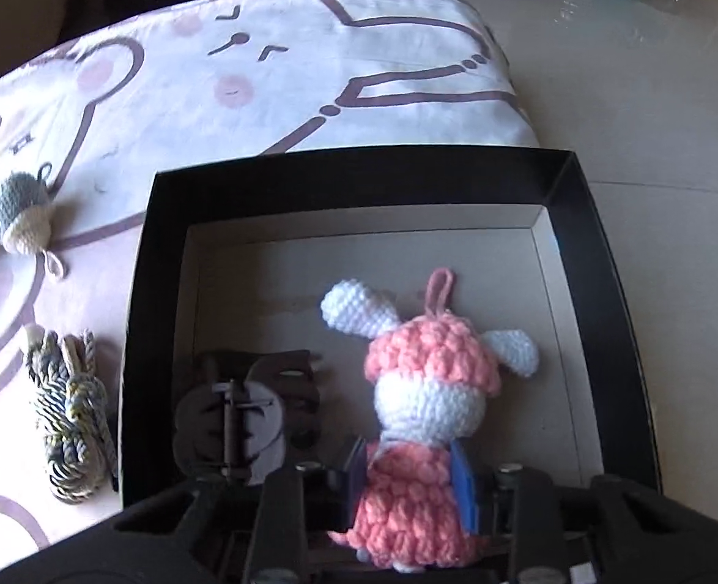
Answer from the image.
the black open box at (137,310) to the black hair clip at (238,414) dist (metres) = 0.06
point (115,434) camera distance (metres) = 0.21
the black open box at (137,310) z-depth (metres) = 0.17
depth at point (564,303) (metres) = 0.22
which nearer point (100,142) or point (603,302) = point (603,302)
the black hair clip at (238,414) distance from lens (metres) = 0.17
point (586,430) distance from viewpoint (metres) = 0.19
point (703,390) to point (586,430) straight line (metres) = 0.32
